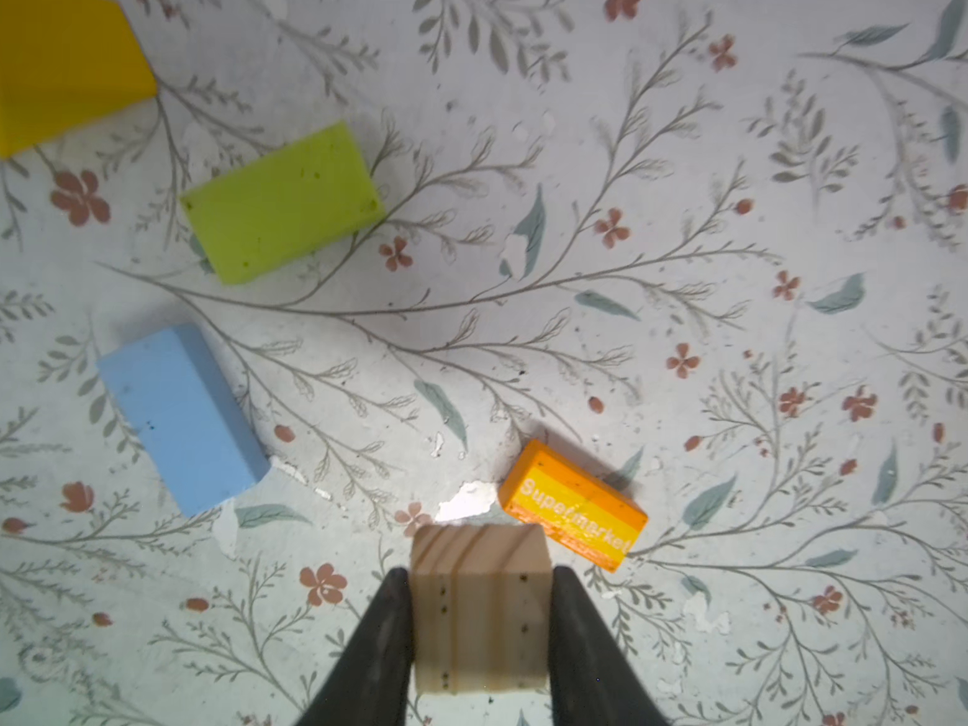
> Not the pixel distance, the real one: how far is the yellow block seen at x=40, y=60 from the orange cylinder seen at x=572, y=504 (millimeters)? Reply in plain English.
Around 221 mm.
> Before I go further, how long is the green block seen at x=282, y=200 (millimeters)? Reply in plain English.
It measures roughly 60 mm.
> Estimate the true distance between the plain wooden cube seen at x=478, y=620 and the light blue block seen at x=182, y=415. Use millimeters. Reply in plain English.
126 mm
